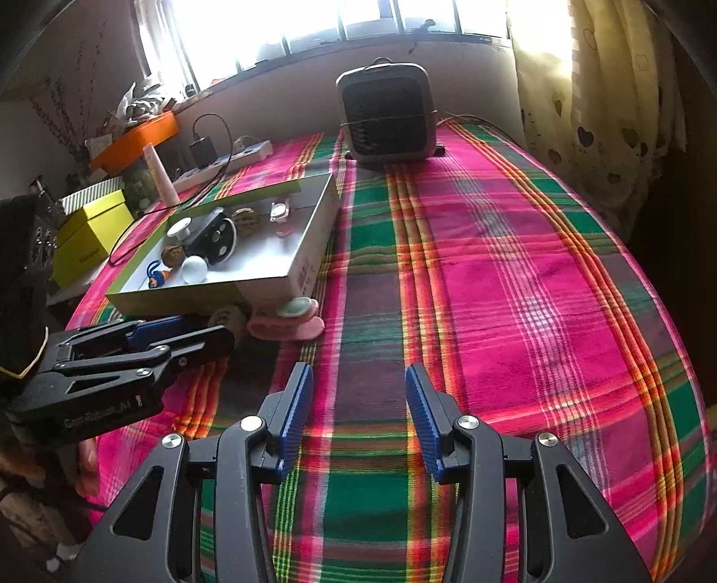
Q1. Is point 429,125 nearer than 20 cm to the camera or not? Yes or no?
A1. no

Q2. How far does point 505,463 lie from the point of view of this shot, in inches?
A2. 2.5

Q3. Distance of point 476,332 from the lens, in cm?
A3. 14.6

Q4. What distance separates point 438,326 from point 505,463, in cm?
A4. 9.8

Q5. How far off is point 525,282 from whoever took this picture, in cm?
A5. 16.1

